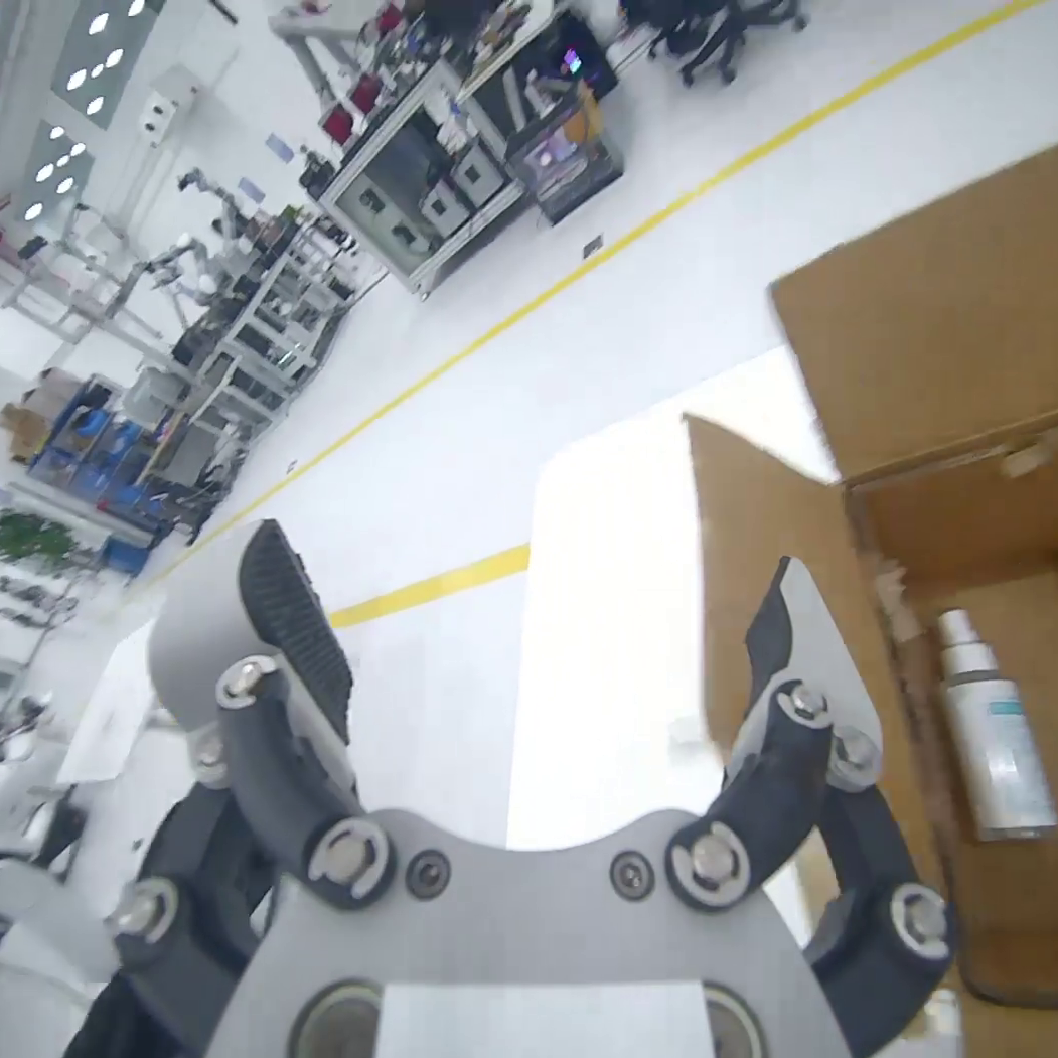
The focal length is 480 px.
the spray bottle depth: 264 millimeters
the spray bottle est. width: 41 millimeters
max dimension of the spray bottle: 142 millimeters
